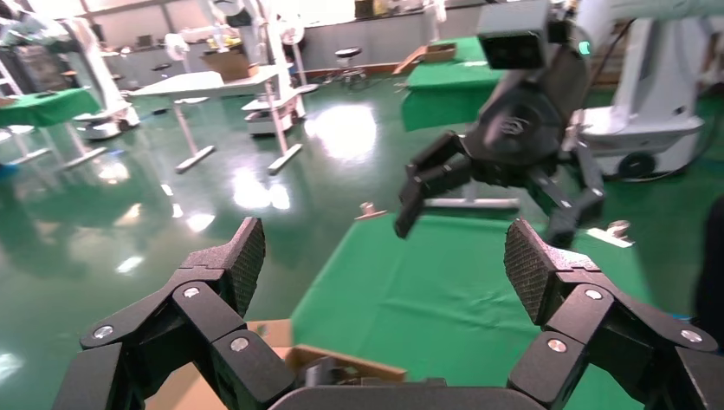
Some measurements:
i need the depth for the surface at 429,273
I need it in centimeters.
About 74.3 centimeters.
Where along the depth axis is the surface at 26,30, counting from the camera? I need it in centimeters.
About 335.5 centimeters.
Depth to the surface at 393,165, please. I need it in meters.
About 2.866 meters.
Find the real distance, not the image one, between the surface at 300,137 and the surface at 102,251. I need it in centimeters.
About 193.3 centimeters.
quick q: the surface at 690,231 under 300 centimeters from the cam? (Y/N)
Y.
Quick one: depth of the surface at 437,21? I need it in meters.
About 5.003 meters.
